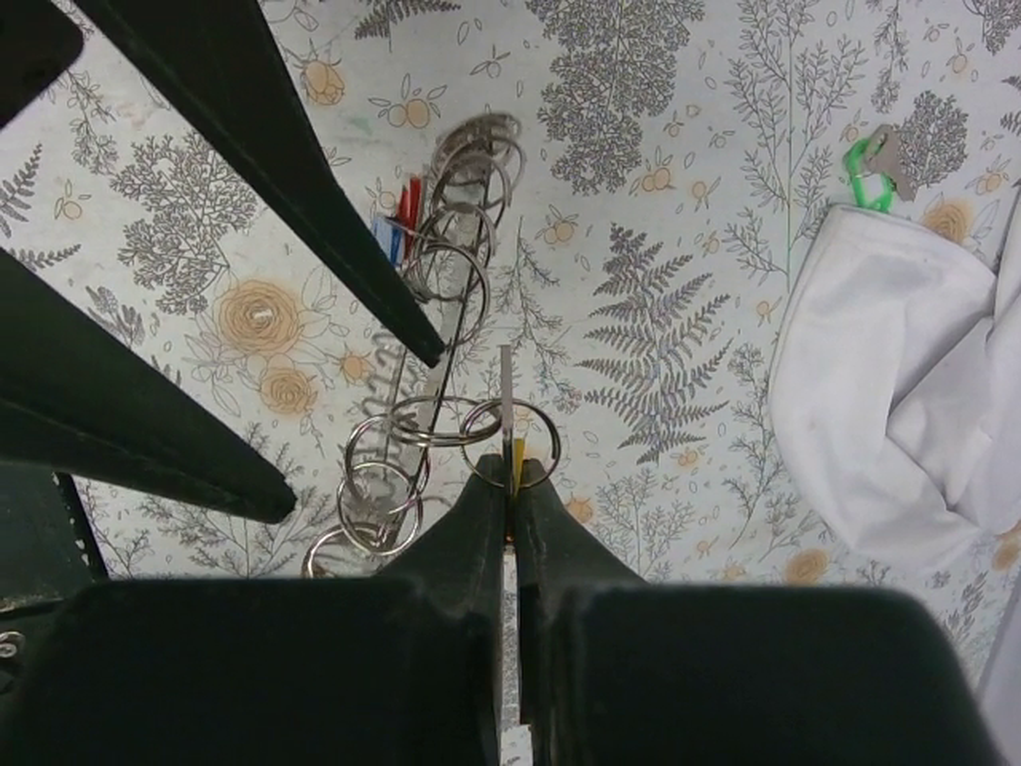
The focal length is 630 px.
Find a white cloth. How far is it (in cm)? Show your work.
Position in the image: (895, 386)
Edge pixels: (895, 217), (895, 564)
Size in the image = 564 - 217 = 347 px
Physical size ~ 22.9 cm
Distance from the camera = focal length * physical size / size in the image = 630 * 22.9 / 347 = 41.6 cm
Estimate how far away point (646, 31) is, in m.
0.30
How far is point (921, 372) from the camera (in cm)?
42.6
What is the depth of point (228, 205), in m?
0.29
